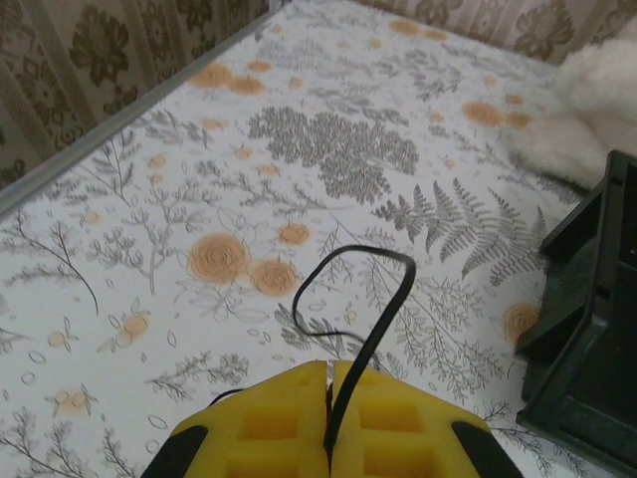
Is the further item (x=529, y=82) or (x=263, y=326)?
(x=529, y=82)

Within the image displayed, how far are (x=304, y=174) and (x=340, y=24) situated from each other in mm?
271

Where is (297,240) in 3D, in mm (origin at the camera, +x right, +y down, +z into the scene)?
(-18, 1, 279)

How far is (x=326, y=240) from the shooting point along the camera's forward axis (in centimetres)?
28.2

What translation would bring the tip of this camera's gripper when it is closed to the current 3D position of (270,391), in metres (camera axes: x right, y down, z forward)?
(-0.012, -0.004, -0.018)

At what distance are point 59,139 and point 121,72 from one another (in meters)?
0.095

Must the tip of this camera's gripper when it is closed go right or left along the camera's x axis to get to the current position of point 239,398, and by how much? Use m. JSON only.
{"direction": "left", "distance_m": 0.018}

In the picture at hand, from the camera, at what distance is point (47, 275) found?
242 mm

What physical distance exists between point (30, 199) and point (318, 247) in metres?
0.210

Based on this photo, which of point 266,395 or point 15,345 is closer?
point 266,395

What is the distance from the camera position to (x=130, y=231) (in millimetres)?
269

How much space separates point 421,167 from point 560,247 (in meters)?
0.125

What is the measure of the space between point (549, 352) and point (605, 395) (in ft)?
0.163

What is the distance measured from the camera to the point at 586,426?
184mm

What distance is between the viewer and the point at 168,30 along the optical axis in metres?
0.430

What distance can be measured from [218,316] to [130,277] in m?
0.064

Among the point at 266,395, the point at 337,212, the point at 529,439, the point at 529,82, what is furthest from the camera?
the point at 529,82

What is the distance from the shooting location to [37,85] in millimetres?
329

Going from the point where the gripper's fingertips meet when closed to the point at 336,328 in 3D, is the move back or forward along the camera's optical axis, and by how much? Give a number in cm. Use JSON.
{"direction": "forward", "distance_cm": 14.9}

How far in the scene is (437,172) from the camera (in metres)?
0.336

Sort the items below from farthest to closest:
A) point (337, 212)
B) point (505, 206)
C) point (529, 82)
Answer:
point (529, 82) > point (505, 206) > point (337, 212)

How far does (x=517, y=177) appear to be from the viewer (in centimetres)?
34.4

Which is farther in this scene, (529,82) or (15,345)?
(529,82)

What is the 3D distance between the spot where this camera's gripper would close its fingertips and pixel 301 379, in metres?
0.014

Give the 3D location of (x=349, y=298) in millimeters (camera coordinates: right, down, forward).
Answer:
(18, 39, 256)

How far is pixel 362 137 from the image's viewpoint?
0.354m

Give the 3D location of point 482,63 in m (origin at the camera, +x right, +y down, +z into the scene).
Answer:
(0.192, -0.211, 0.459)
